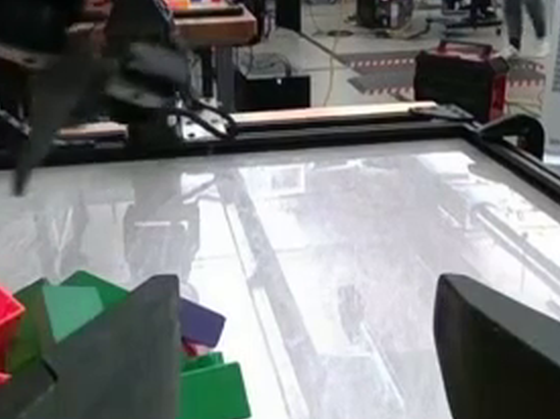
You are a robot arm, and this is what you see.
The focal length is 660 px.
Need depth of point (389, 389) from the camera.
About 37.1 centimetres.
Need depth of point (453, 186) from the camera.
About 66.7 centimetres.
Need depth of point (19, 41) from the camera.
About 30.3 centimetres.
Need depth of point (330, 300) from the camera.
About 46.3 centimetres.
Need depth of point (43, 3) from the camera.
About 29.7 centimetres.
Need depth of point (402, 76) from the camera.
About 355.0 centimetres.
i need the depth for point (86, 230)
About 57.6 centimetres.
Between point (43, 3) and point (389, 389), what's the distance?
About 26.5 centimetres.
